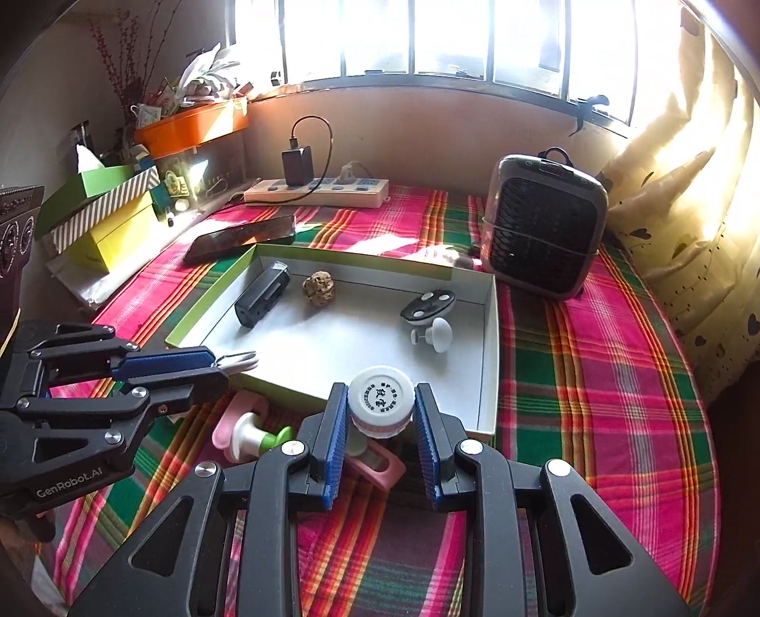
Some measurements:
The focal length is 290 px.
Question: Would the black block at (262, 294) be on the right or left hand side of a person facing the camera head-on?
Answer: right

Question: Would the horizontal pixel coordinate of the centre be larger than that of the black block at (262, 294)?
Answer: yes

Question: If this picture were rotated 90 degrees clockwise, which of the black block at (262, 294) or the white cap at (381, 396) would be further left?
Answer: the white cap

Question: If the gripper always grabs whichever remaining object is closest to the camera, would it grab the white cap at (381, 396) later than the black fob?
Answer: no

